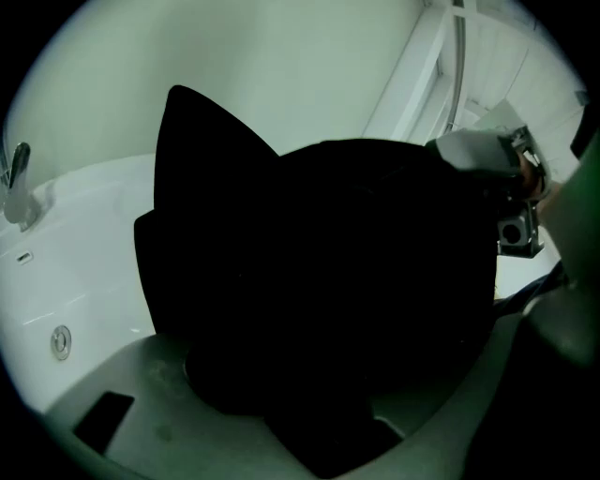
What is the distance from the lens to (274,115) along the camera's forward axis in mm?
398

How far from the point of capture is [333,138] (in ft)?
2.107

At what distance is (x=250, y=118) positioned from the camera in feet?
1.182

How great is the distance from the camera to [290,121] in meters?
0.449

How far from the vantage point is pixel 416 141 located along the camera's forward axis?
1160mm

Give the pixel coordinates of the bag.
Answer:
[319,281]

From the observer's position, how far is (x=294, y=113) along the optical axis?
43.5 cm

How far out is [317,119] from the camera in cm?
50.8
